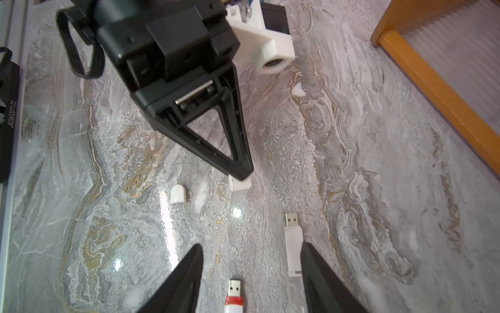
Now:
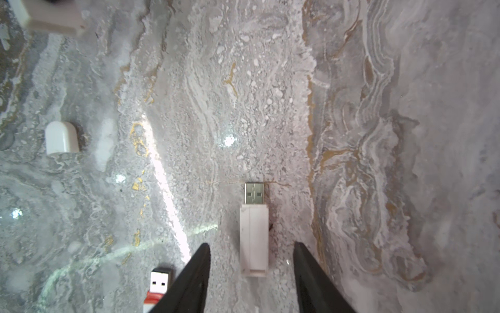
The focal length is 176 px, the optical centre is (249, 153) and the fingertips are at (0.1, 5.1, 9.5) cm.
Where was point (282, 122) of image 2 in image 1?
[302, 177]
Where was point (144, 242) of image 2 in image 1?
[222, 260]
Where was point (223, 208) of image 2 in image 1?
[272, 232]
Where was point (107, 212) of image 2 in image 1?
[199, 240]
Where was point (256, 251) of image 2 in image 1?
[294, 258]
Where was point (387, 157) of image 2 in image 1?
[365, 193]
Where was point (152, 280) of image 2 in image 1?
[229, 287]
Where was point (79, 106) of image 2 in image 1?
[188, 176]
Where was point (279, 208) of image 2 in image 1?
[307, 229]
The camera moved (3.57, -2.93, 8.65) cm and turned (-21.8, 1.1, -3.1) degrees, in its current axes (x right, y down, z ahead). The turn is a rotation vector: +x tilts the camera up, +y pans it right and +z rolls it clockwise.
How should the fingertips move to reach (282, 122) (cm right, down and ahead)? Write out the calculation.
Same point in image 1: (302, 177)
Lens distortion: small
With the camera's turn undone = (302, 177) rotated by (21.8, -1.1, 3.1) degrees = (300, 112)
Disparity in x = 300 - 282 = 18 px
Pixels from centre = 300 - 249 = 51 px
Depth = (focal length × move right - pixels from centre × move ahead) / disparity = (176 × 3.57 - 51 × 8.65) / 18 = (628.32 - 441.15) / 18 = 187.17 / 18 = 10.4 cm
Right of the camera = (x - centre x) × depth / focal length = (282 - 249) × 10.4 / 176 = 1.9 cm
Down from the camera = (y - centre y) × depth / focal length = (122 - 153) × 10.4 / 176 = -1.8 cm
From the fingertips = (right, down, depth) - fingertips = (1.9, -1.8, 10.4) - (0.1, 5.1, 9.5) = (1.8, -6.9, 0.9) cm
Between the fingers? no
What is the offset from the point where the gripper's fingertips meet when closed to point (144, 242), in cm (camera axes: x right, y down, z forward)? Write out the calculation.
Same point in image 1: (222, 260)
Lens distortion: small
With the camera's turn undone = (222, 260) rotated by (21.8, -1.1, 3.1) degrees = (219, 181)
Disparity in x = 219 - 144 = 75 px
Pixels from centre = 219 - 249 = -30 px
Depth = (focal length × move right - pixels from centre × move ahead) / disparity = (176 × 3.57 - (-30) × 8.65) / 75 = (628.32 - (-259.5)) / 75 = 887.82 / 75 = 11.8 cm
Right of the camera ≈ -7.1 cm
Down from the camera ≈ 5.6 cm
From the fingertips = (right, down, depth) - fingertips = (-7.1, 5.6, 11.8) - (0.1, 5.1, 9.5) = (-7.2, 0.5, 2.3) cm
Between the fingers? no
